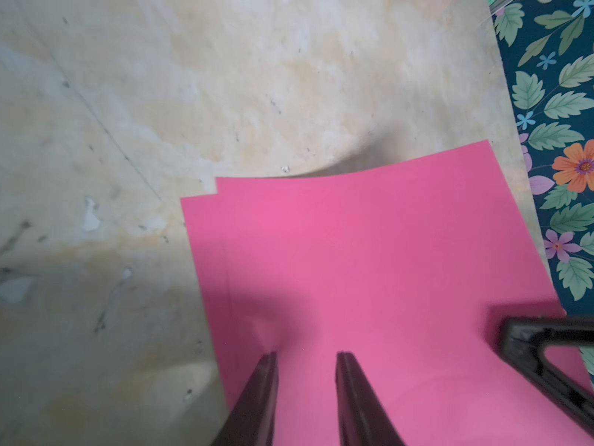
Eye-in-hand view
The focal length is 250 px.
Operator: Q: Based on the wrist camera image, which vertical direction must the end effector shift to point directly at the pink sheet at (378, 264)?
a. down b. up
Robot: b
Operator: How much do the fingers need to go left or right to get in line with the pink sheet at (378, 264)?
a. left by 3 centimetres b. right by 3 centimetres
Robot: b
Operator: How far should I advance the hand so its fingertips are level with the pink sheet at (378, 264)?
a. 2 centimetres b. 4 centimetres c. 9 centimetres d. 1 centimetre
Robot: b
